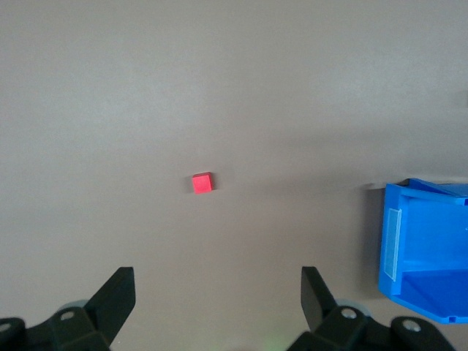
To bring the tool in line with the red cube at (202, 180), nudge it left.
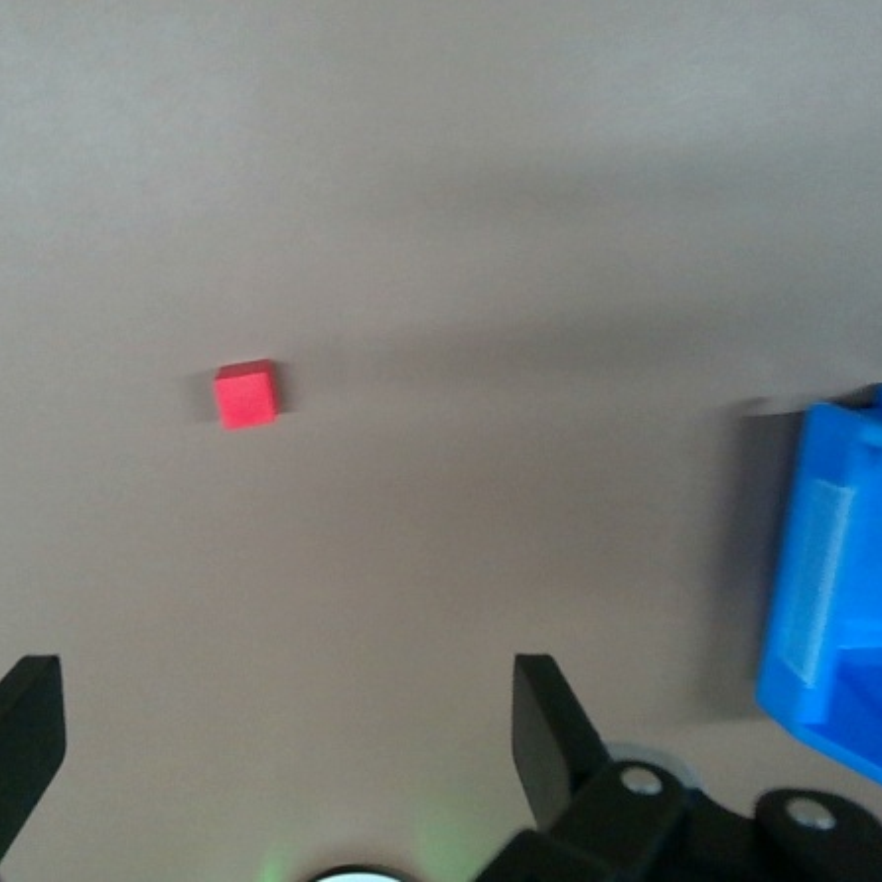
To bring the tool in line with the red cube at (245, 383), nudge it left.
